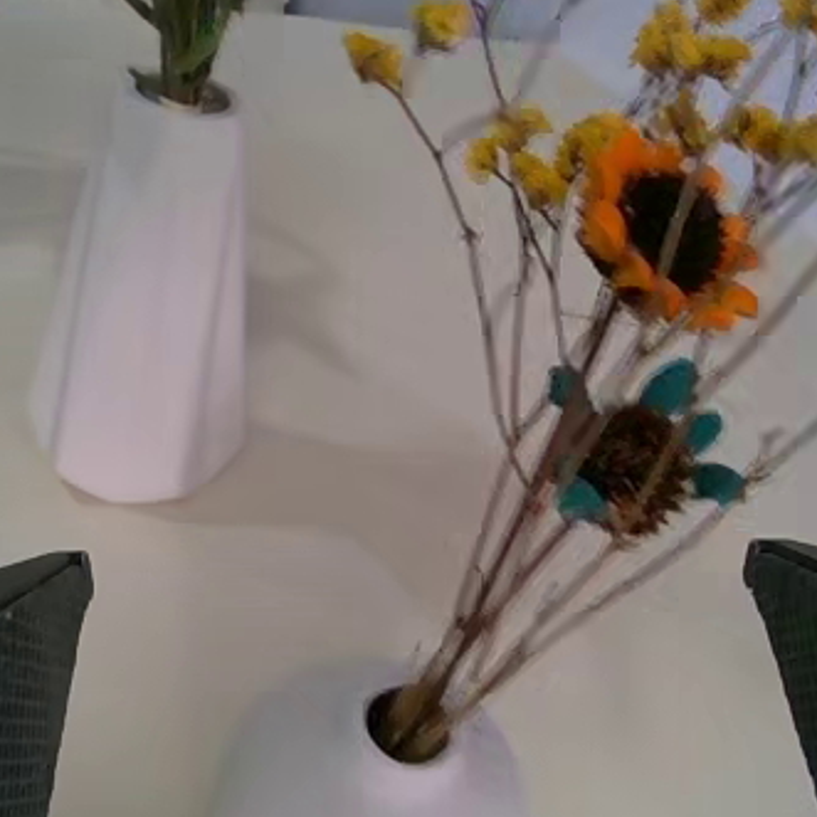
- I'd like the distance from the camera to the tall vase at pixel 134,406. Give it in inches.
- 13.2 in.
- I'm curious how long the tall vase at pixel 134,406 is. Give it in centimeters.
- 14.0 cm.
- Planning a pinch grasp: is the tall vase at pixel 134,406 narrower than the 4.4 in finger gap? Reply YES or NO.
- YES.
